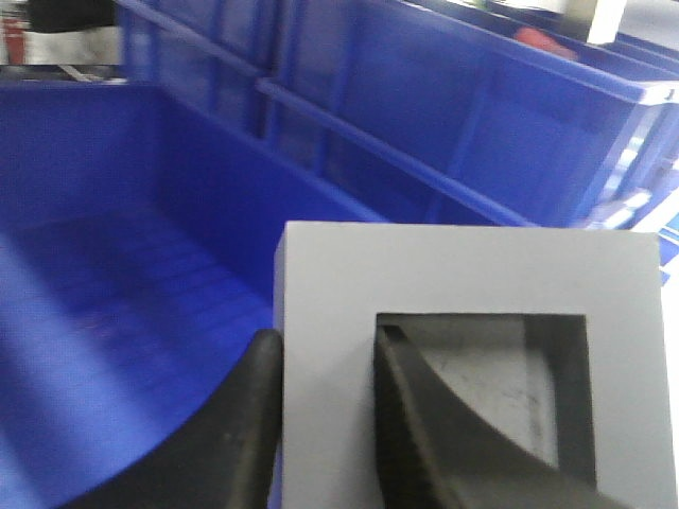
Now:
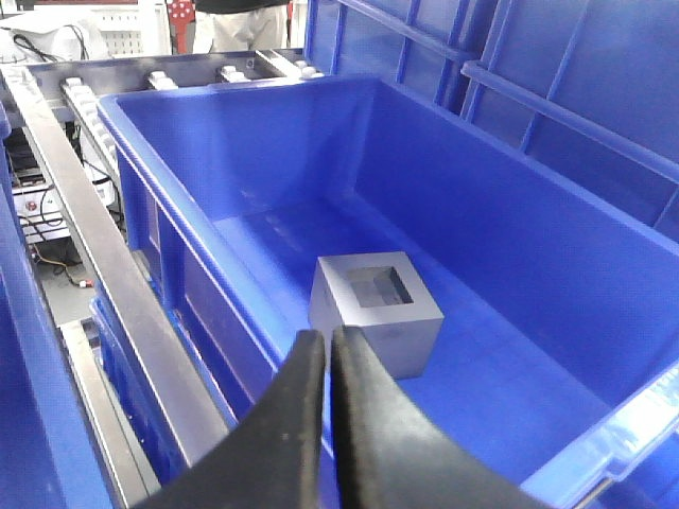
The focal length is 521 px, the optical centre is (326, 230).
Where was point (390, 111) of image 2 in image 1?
[177, 121]
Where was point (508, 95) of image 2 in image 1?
[302, 111]
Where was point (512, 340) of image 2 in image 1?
hidden
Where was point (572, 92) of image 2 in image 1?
[352, 107]
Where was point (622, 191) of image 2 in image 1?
[398, 198]
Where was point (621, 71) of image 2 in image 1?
[387, 86]
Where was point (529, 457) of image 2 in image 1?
hidden
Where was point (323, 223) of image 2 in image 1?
[107, 238]
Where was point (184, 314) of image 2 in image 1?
out of view
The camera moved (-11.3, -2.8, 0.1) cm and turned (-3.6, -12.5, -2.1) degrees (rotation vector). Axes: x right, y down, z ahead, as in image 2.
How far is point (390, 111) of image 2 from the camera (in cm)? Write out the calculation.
Match in image 1: (177, 121)
Lens distortion: small
With the camera's turn undone = (177, 121) rotated by (3.6, 12.5, 2.1) degrees = (298, 88)
Parallax in x = 298 - 390 = -92 px
Pixels from centre = 298 - 326 = -28 px
Depth = (focal length × move right - pixels from centre × move ahead) / parallax = (521 × (-11.3) - (-28) × 0.1) / (-92) = (-5887.3 - (-2.8)) / (-92) = -5884.5 / (-92) = 64.0 cm
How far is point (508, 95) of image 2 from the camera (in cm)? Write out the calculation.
Match in image 1: (302, 111)
Lens distortion: small
With the camera's turn undone = (302, 111) rotated by (3.6, 12.5, 2.1) degrees = (422, 75)
Parallax in x = 422 - 508 = -86 px
Pixels from centre = 422 - 326 = 96 px
Depth = (focal length × move right - pixels from centre × move ahead) / parallax = (521 × (-11.3) - 96 × 0.1) / (-86) = (-5887.3 - 9.6) / (-86) = -5896.9 / (-86) = 68.6 cm
